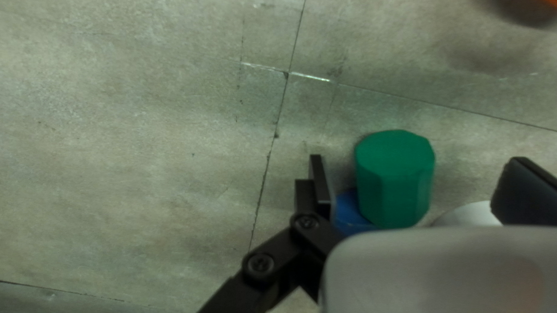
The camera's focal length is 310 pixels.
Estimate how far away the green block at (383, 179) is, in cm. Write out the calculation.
Real size ≈ 3.7 cm
Endpoints: (356, 181), (433, 177)
Apparent size = sqrt((433 - 356)^2 + (181 - 177)^2) = 77 px
Distance from the camera = focal length * real size / apparent size = 310 * 3.7 / 77 = 14.9 cm
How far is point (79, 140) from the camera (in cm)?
19.7
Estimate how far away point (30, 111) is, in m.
0.19
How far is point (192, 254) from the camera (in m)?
0.27
